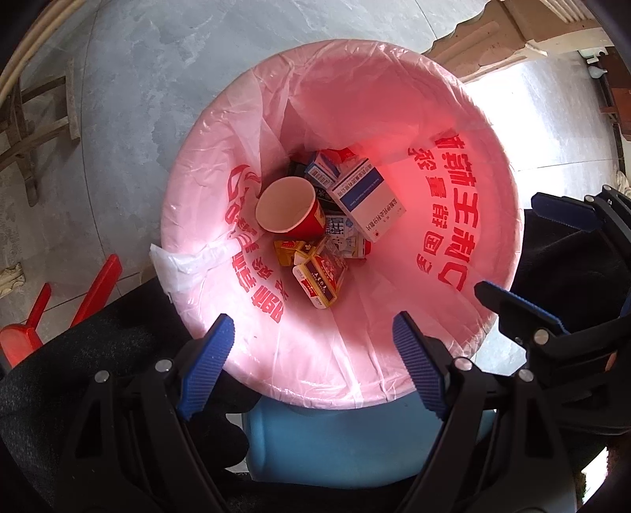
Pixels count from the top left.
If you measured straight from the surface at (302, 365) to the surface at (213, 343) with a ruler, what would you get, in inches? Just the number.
4
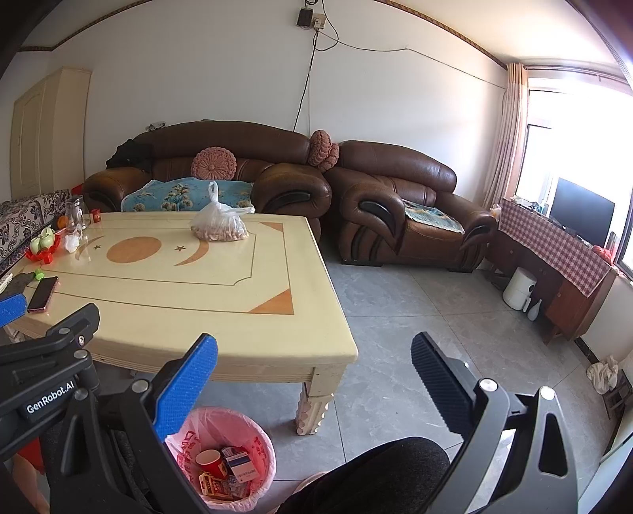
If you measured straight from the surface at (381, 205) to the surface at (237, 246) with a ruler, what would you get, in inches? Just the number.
43
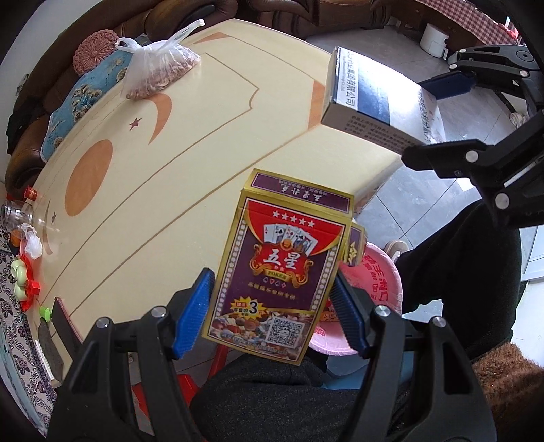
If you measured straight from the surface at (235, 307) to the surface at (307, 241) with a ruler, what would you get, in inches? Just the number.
2
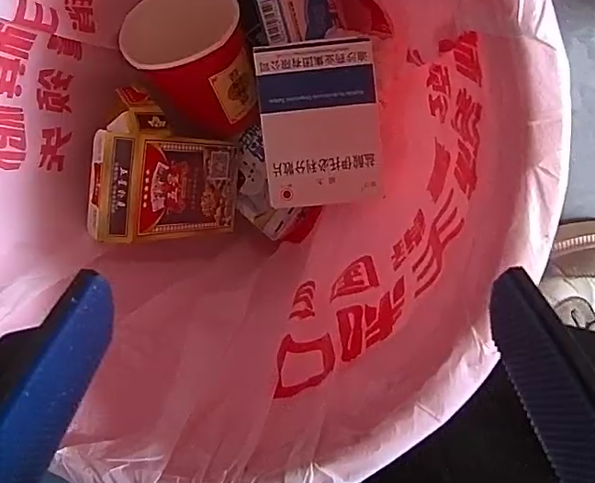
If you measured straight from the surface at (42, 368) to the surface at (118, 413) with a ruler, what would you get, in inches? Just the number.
5
